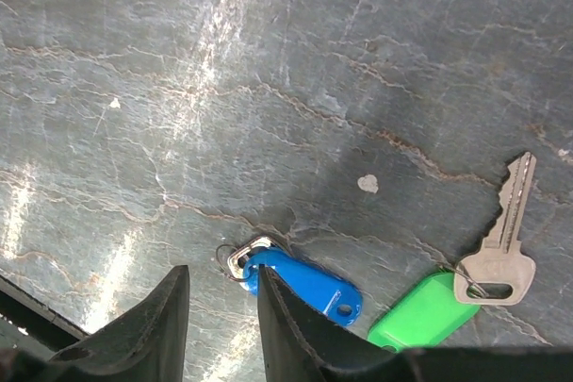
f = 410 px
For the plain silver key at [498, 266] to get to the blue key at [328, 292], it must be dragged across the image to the left.
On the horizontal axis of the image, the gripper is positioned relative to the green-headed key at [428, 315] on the left.
